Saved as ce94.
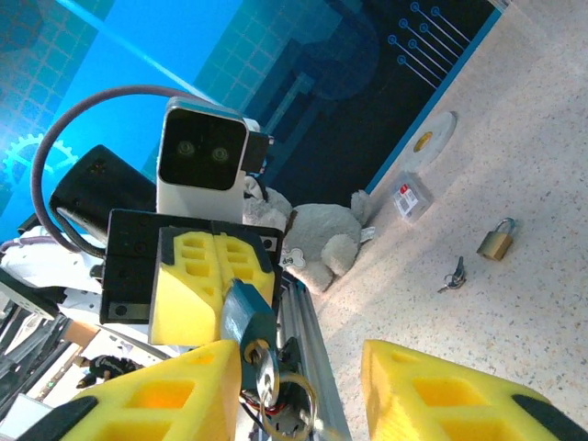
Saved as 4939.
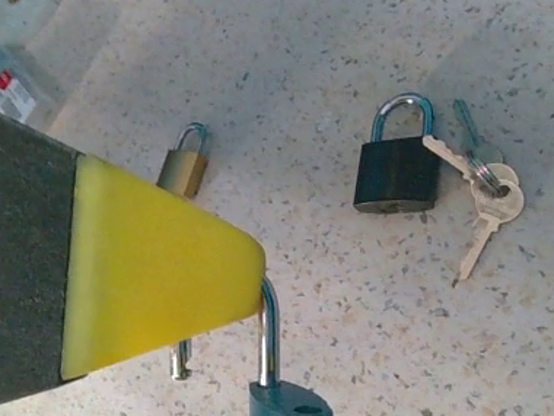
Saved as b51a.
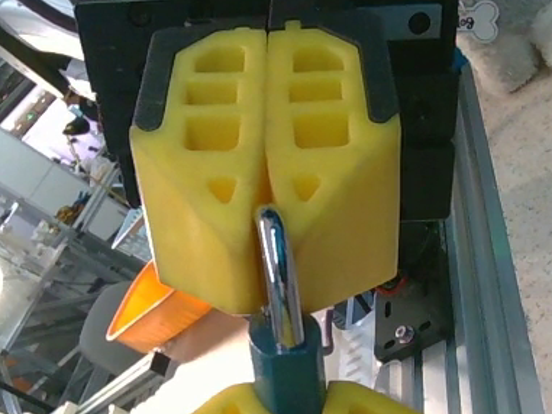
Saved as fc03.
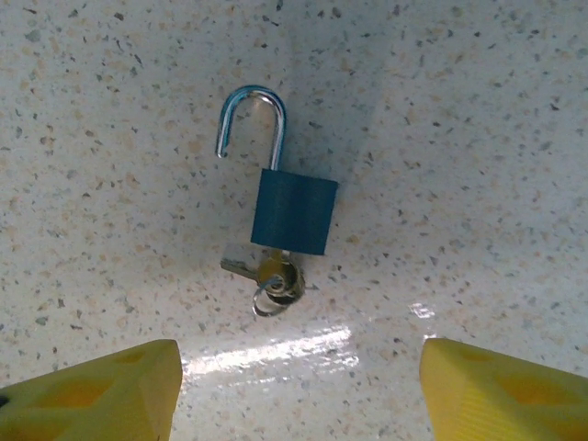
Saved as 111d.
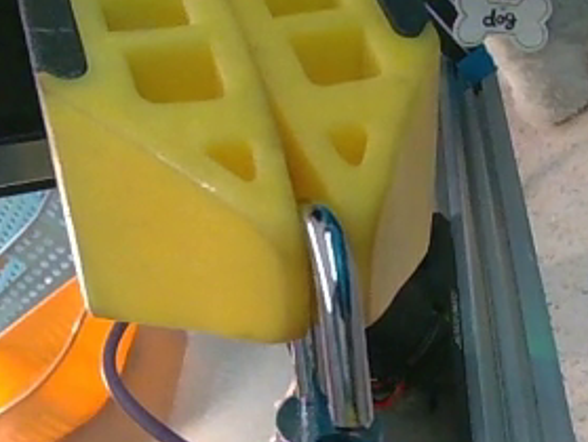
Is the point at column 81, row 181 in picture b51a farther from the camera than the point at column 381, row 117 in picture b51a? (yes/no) yes
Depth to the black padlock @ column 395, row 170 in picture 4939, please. 22.9cm
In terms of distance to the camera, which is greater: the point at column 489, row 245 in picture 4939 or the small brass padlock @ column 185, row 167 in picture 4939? the small brass padlock @ column 185, row 167 in picture 4939
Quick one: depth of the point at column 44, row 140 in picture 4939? 8.5cm
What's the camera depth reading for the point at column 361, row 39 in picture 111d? 10.6cm
